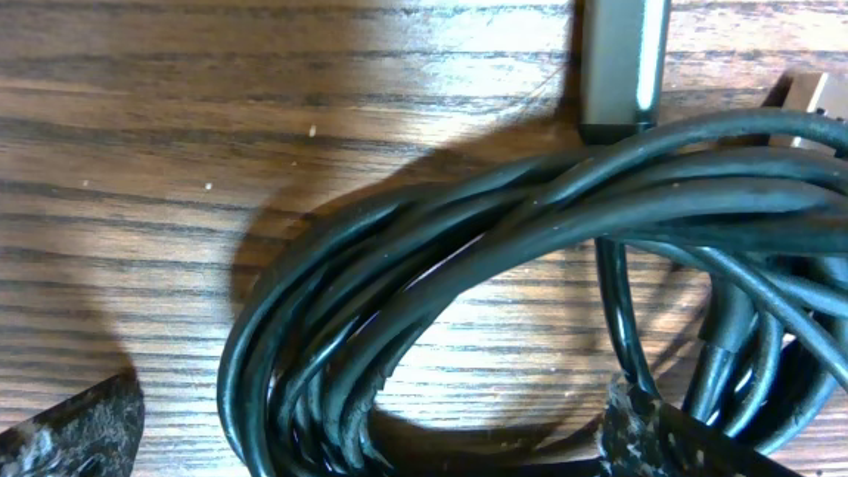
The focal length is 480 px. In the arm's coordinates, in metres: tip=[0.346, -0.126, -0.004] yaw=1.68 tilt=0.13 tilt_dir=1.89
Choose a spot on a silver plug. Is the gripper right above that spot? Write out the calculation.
Silver plug: at (624, 49)
Going straight down, the gripper lands at: (373, 404)
Gap right in the picture ≈ 0.037 m
Gap up in the picture ≈ 0.066 m
Picture right, in the arm's axes = (cos(yaw), sin(yaw)) = (cos(1.68), sin(1.68)) = (-0.109, 0.994)
Picture up, in the arm's axes = (-sin(yaw), cos(yaw)) = (-0.994, -0.109)
Move = gap right × picture right + gap up × picture up = 0.037 × (-0.109, 0.994) + 0.066 × (-0.994, -0.109) = (-0.070, 0.030) m
Target = tip + move = (0.346, -0.126) + (-0.070, 0.030) = (0.276, -0.096) m
Length of the move = √((-0.070)² + 0.030²) = 0.076 m
Lined up (within 0.02 m)? 0.076 ≥ 0.02, so no
